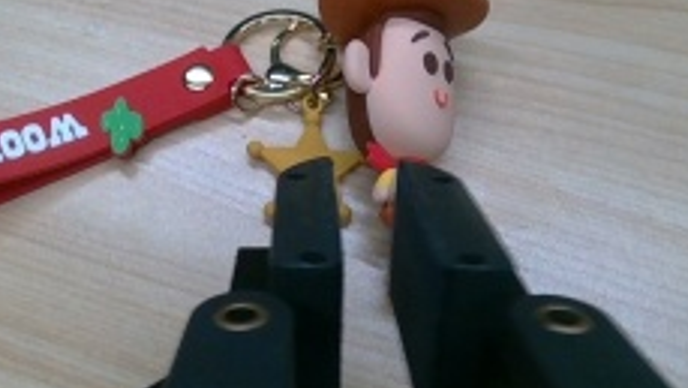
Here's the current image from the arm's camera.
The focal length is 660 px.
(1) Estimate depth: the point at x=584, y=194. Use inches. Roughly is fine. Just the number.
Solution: 6
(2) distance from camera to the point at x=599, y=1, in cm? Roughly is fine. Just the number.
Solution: 19
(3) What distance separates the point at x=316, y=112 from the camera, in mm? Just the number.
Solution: 160
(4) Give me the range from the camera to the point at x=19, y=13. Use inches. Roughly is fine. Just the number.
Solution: 7
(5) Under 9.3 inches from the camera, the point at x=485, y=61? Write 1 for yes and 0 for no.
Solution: 1
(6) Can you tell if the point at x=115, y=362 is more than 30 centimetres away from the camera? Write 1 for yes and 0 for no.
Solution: 0
